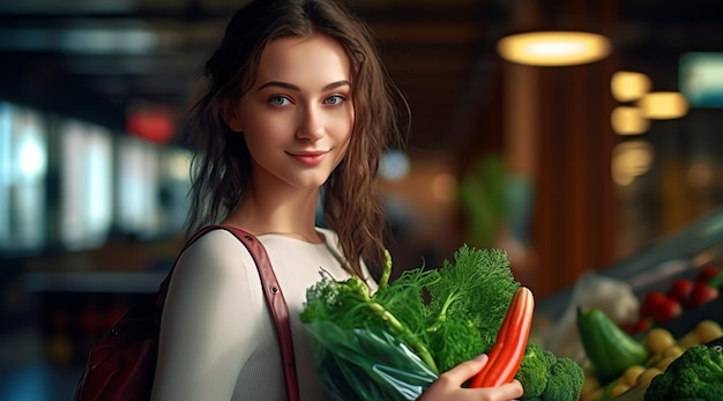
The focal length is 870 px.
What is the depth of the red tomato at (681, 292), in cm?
259.6
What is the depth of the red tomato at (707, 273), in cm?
261.1
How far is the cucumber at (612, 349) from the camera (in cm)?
205.7
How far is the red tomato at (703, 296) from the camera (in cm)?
248.4
